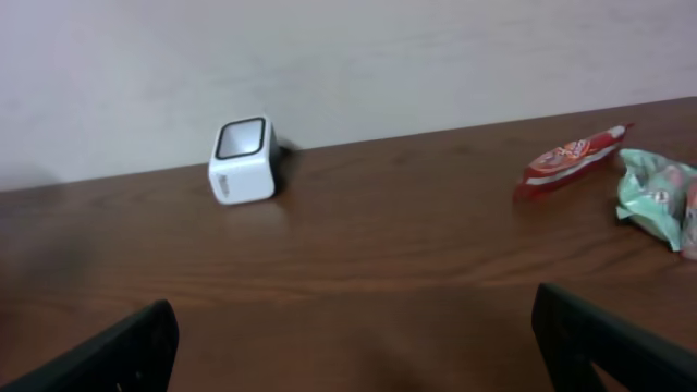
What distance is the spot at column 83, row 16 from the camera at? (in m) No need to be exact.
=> 0.54
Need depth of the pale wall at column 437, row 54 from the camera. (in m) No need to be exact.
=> 0.54
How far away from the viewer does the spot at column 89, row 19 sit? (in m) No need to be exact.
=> 0.54
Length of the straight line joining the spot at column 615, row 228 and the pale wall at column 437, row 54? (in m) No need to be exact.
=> 0.34
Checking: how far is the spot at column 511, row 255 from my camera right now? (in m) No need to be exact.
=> 0.33
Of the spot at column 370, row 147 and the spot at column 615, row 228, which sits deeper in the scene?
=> spot at column 370, row 147
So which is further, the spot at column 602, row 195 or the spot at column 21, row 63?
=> spot at column 21, row 63
